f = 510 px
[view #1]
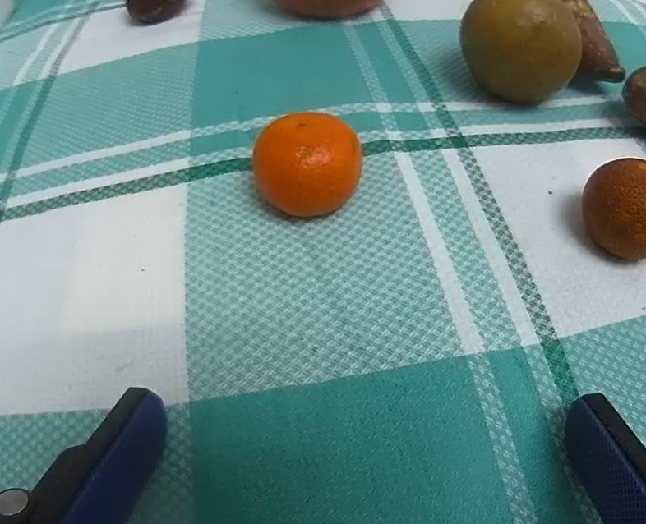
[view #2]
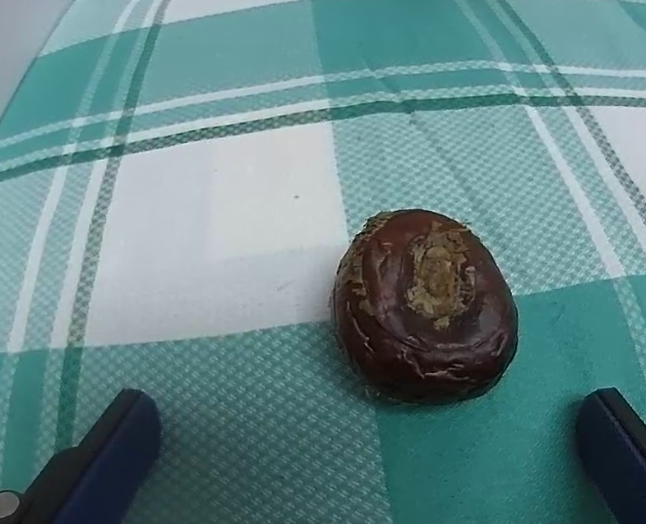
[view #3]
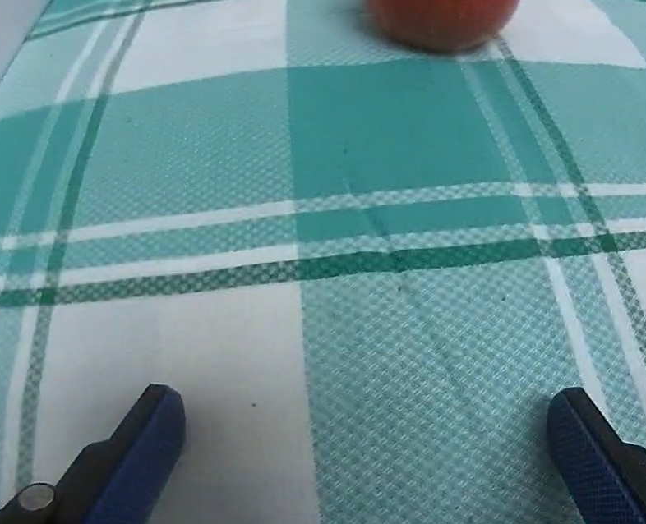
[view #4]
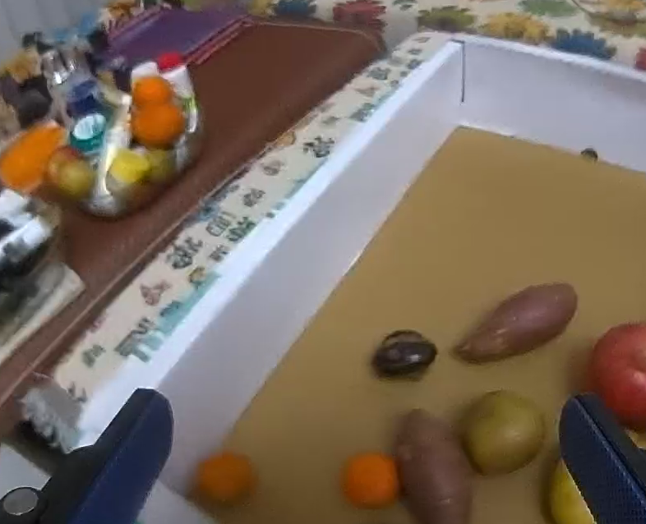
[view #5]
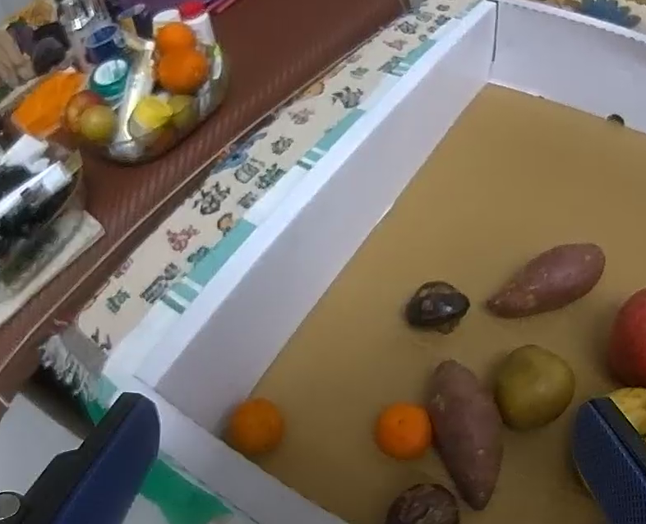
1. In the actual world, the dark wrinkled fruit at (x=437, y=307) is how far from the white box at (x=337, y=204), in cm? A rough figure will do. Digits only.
9
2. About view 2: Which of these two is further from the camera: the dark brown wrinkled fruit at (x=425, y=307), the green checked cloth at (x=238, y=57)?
green checked cloth
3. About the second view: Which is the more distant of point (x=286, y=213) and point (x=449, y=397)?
point (x=286, y=213)
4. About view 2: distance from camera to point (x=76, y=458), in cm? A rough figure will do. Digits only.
8
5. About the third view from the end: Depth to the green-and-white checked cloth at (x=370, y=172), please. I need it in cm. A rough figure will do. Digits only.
16
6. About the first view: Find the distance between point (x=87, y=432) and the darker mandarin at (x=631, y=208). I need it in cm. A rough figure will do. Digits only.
16
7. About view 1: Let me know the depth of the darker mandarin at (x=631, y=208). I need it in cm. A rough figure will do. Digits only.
12
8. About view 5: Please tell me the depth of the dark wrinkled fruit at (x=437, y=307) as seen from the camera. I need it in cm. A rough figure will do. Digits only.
31
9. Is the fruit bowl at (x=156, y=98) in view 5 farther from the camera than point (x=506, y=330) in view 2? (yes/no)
yes
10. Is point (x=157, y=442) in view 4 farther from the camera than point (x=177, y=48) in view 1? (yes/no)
no
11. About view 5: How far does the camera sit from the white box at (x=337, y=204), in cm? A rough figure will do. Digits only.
33
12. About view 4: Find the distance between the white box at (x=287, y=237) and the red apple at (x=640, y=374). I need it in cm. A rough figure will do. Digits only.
22
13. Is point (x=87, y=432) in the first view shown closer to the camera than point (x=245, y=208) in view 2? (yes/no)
yes
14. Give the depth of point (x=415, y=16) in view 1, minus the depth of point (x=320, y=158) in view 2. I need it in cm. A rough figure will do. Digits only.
7
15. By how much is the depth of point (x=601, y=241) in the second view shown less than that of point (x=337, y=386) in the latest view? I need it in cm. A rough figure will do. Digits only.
19
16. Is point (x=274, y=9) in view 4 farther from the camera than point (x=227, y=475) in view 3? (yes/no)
yes
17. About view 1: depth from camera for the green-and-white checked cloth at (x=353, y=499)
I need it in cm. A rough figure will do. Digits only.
10
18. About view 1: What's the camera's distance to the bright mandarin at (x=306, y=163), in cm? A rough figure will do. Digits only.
14
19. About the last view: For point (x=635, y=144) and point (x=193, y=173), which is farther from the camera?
point (x=193, y=173)
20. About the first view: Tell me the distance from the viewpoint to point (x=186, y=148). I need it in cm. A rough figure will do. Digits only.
17
